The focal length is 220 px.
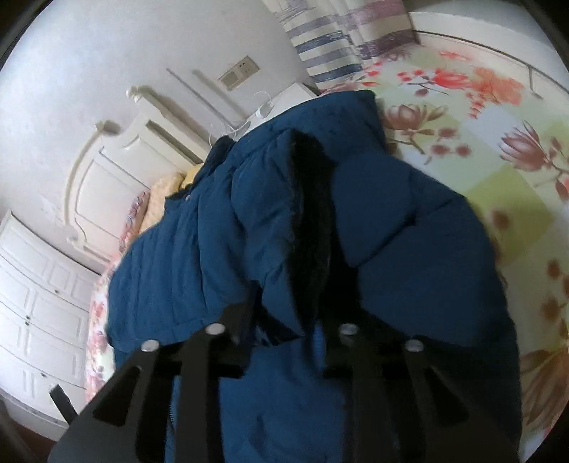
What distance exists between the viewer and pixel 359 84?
0.797 ft

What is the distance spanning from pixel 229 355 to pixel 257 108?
3.509ft

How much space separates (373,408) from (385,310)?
54 mm

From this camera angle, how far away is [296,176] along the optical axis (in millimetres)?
123

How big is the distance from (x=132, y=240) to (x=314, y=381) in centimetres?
107.3

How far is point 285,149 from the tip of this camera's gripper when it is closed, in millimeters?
90

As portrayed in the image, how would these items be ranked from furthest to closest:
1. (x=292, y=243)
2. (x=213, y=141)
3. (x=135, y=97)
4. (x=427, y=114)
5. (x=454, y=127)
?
1. (x=213, y=141)
2. (x=135, y=97)
3. (x=427, y=114)
4. (x=454, y=127)
5. (x=292, y=243)

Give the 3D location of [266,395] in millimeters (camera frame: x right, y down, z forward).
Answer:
(-10, 91, 101)

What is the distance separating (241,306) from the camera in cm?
9.0

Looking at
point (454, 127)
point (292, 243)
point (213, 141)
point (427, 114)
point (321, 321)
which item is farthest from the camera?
point (213, 141)

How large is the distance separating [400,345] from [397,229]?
56 mm

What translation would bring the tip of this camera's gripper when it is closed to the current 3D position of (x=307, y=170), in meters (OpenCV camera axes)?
(0.013, -0.076, 0.000)

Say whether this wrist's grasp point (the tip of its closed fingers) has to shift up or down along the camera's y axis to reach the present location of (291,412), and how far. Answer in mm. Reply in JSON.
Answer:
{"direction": "down", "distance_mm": 57}

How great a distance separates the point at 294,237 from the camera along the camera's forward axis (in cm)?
10.4

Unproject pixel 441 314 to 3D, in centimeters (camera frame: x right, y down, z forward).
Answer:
(6.7, 3.4, 7.2)

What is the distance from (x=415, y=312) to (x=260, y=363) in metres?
0.089

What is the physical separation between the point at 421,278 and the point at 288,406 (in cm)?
9.3

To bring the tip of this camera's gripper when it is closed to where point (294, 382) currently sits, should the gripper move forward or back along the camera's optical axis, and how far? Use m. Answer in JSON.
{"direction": "back", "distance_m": 0.032}

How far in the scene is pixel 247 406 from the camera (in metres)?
0.102

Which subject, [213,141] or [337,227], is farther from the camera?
[213,141]

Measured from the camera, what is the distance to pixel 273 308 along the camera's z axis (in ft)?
0.311

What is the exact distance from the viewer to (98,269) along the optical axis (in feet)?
5.367

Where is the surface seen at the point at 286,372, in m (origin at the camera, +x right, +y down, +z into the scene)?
(0.001, 0.074, 0.102)

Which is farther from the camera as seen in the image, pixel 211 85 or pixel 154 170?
pixel 154 170

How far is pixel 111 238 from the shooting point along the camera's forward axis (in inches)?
52.42

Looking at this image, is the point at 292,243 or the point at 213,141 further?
the point at 213,141

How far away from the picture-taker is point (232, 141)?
0.340m
